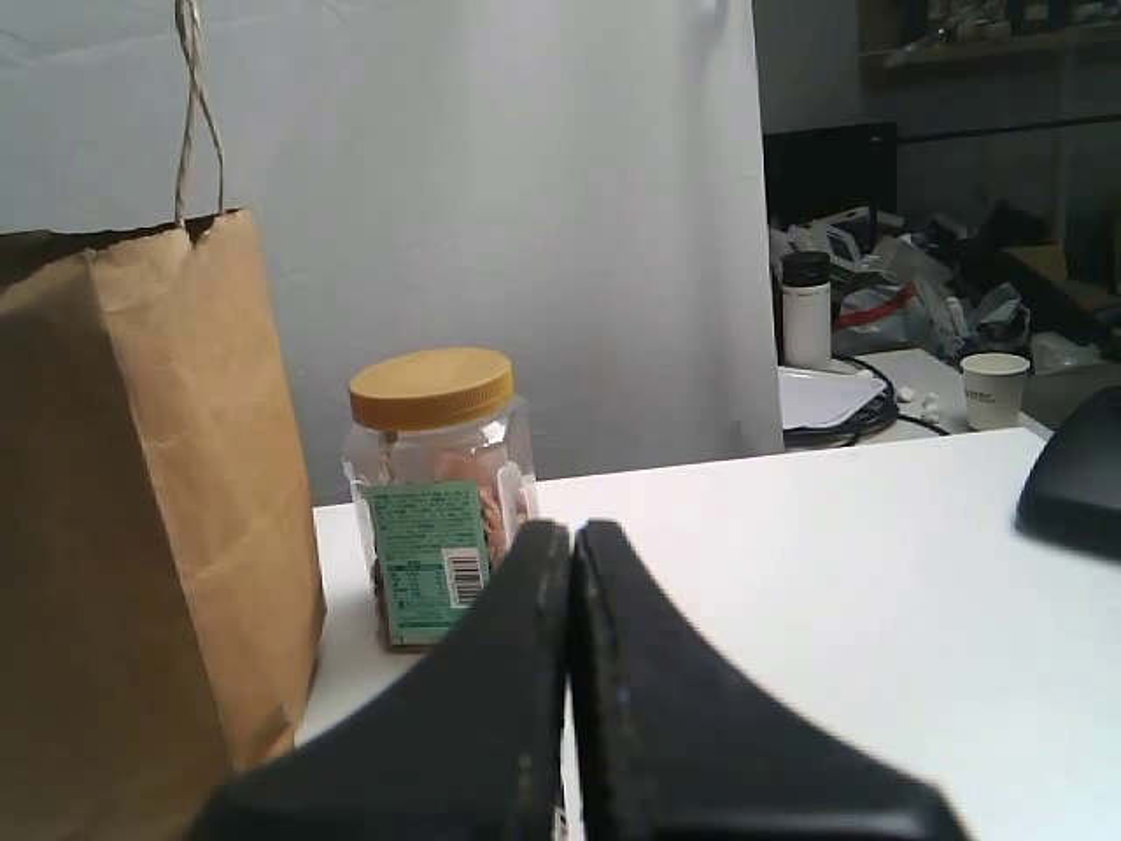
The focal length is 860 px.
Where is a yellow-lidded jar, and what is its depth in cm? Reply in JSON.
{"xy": [438, 459], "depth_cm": 46.5}
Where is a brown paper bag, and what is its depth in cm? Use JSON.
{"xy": [162, 596], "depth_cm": 32.5}
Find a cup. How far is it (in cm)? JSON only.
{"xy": [994, 375], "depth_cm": 101.5}
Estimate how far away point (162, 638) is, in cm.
33.0
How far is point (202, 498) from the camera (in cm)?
34.0
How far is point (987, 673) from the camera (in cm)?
43.9
